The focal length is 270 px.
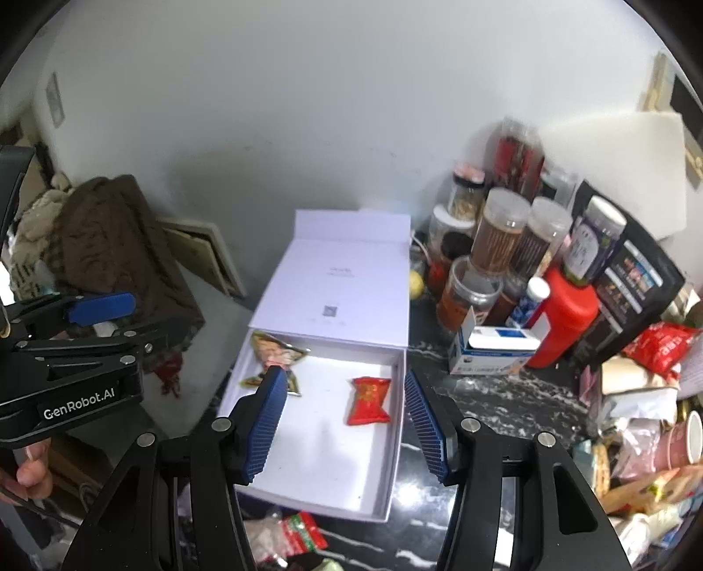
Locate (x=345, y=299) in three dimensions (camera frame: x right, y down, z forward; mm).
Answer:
(-2, 0, 398)

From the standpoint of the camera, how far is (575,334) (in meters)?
0.278

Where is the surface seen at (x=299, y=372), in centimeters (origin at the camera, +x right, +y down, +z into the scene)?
(-6.9, 10.6, 38.4)

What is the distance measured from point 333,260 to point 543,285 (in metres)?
0.333

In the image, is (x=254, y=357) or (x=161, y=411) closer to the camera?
(x=254, y=357)

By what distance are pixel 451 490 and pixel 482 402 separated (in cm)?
13.8

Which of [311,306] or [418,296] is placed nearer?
[311,306]

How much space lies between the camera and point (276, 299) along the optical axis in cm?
40.5

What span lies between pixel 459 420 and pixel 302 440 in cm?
29.8

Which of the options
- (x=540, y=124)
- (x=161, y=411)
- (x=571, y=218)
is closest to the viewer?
(x=571, y=218)

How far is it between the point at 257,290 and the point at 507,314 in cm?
89.2

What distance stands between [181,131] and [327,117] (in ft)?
1.519

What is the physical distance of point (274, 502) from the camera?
22.7 cm

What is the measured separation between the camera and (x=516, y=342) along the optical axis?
30.4 cm

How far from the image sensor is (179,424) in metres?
0.584

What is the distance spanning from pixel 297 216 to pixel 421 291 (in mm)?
276

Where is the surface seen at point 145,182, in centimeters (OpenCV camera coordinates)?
(-79.0, -46.0, 76.9)

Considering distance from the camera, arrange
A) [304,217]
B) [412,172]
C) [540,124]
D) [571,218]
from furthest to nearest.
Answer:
[304,217], [412,172], [540,124], [571,218]

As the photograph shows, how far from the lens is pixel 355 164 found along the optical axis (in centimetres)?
49.0

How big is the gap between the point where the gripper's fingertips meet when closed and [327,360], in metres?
0.273

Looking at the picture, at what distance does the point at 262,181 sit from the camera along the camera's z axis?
1.979 ft

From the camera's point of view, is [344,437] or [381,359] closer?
[344,437]

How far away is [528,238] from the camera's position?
276mm

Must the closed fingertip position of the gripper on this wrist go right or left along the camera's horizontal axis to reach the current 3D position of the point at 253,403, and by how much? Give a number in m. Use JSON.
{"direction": "left", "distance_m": 0.035}

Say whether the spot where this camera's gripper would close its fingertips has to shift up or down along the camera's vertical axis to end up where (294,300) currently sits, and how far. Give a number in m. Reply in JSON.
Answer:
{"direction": "up", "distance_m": 0.035}

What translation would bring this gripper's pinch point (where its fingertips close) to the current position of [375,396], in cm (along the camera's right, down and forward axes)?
(3.6, 8.8, 20.1)

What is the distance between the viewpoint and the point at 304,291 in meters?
0.411
